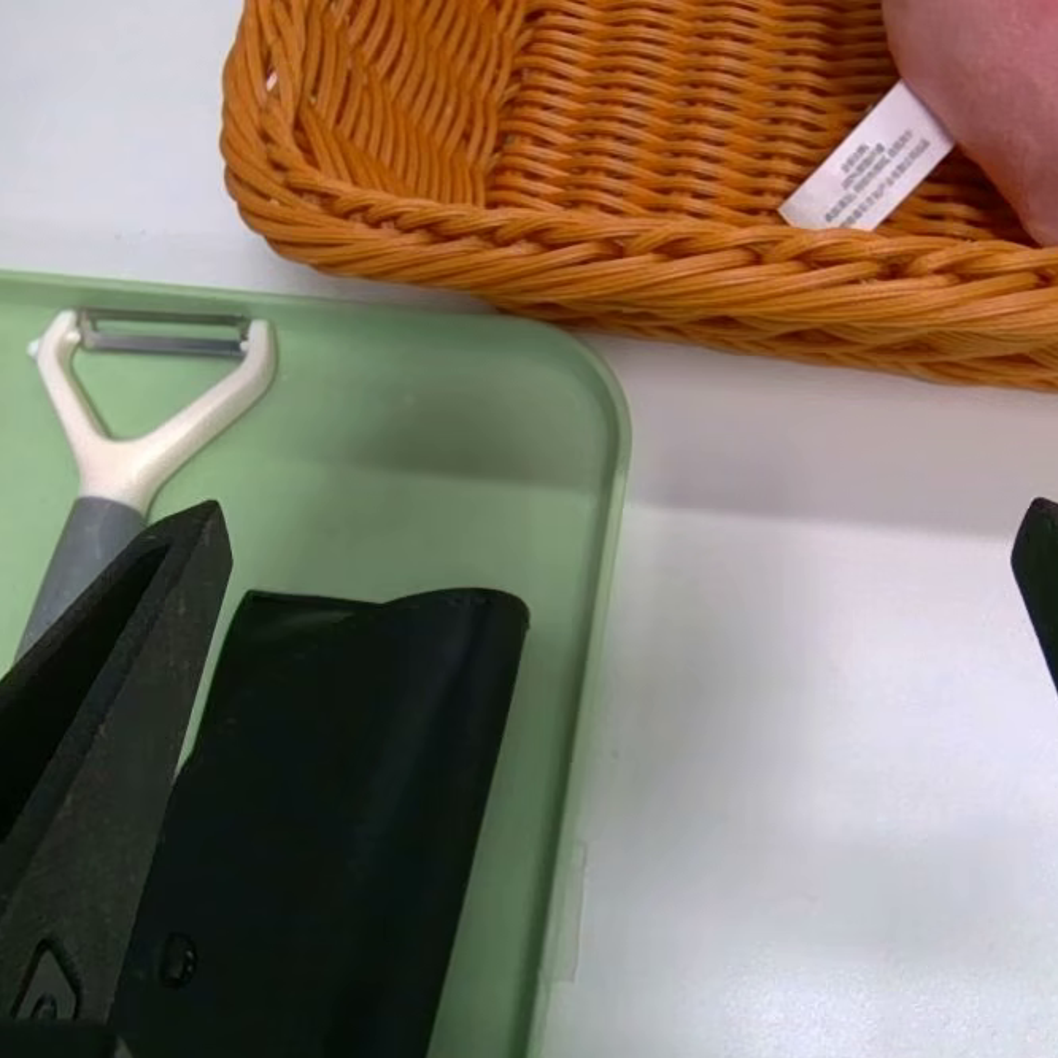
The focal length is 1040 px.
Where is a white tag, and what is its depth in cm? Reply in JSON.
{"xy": [868, 154], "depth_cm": 25.3}
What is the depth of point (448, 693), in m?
0.222
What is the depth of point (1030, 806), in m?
0.243
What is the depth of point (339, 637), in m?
0.233
